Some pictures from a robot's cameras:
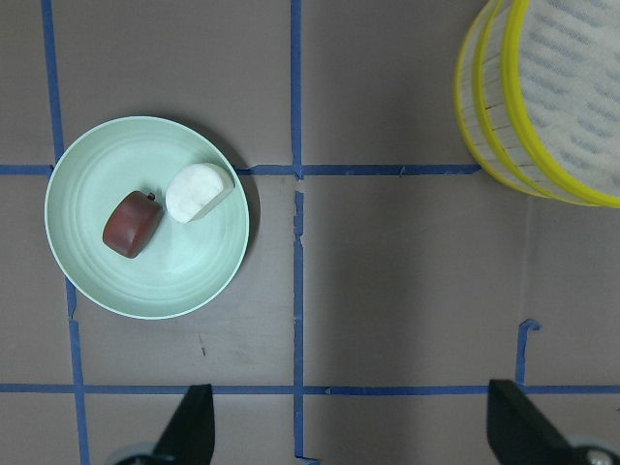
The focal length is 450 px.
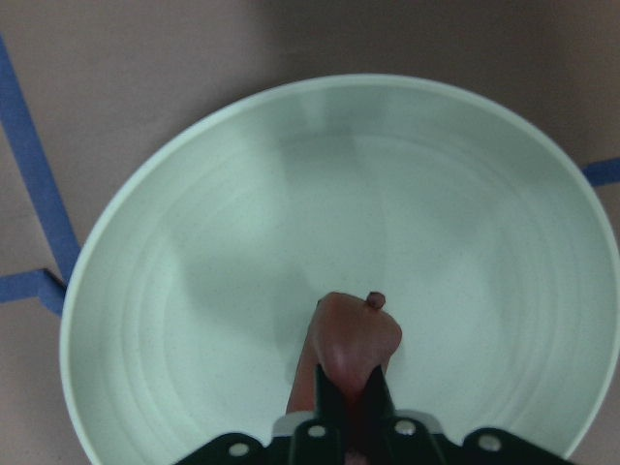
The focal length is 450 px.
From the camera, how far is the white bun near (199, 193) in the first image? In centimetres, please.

about 41.5 centimetres

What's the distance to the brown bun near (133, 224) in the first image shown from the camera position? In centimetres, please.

about 42.2 centimetres

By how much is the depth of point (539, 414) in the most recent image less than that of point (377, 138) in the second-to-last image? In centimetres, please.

26.2 centimetres

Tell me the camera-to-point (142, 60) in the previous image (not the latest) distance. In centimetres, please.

about 44.0 centimetres

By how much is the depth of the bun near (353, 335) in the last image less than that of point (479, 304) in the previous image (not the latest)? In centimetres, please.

33.6 centimetres

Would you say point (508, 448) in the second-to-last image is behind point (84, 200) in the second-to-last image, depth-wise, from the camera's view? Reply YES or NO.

NO

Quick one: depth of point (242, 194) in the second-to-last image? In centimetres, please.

about 43.3 centimetres

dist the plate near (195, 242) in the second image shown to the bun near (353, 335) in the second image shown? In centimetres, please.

about 6.7 centimetres

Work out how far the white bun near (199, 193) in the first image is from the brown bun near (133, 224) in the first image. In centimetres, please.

about 7.0 centimetres

